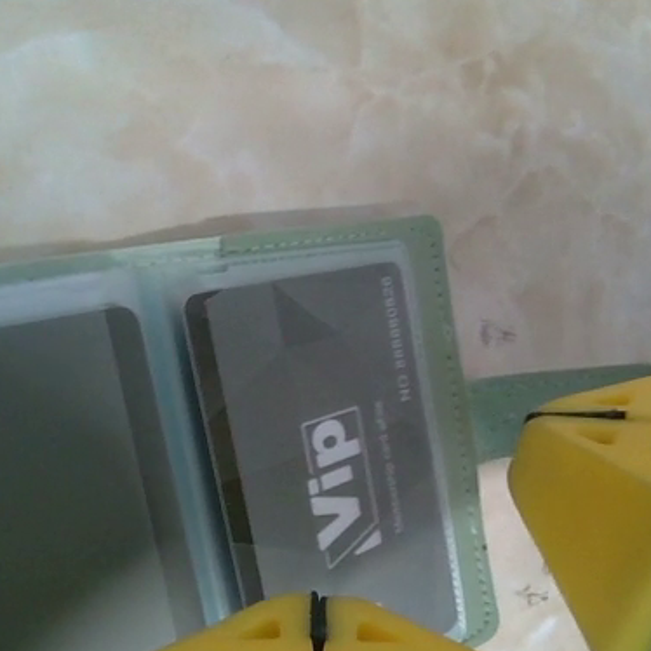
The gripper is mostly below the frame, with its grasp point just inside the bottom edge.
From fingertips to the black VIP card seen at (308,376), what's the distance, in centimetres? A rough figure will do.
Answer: 5cm.
